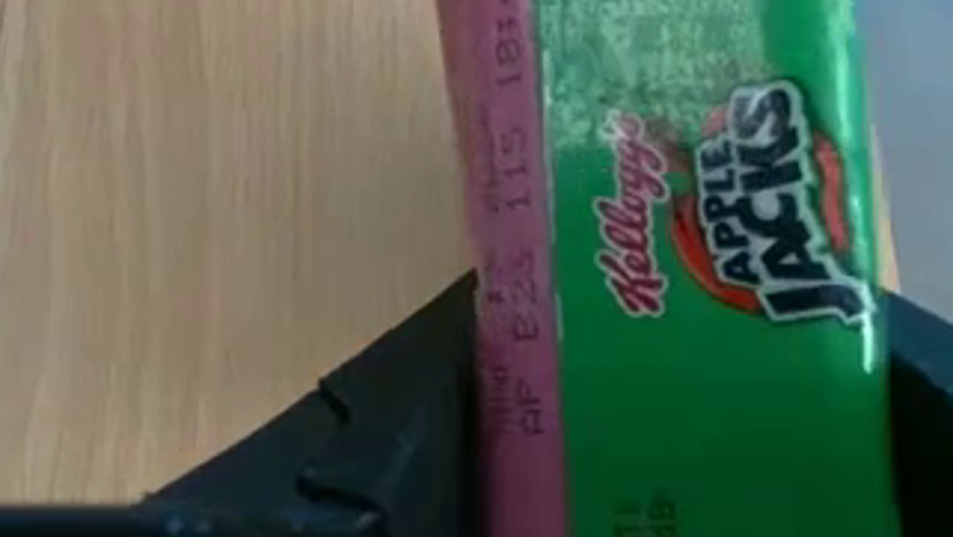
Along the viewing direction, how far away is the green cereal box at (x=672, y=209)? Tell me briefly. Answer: 7.7 centimeters or so.
